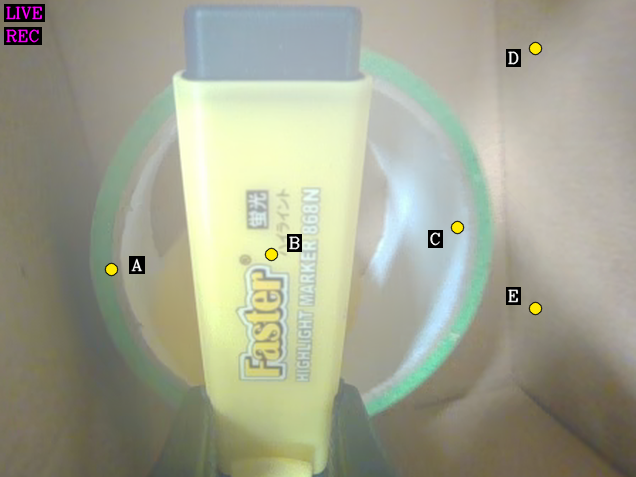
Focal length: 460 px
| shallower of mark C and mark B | Mark B. |
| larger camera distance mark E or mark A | Mark E. |
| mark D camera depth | 14 centimetres. |
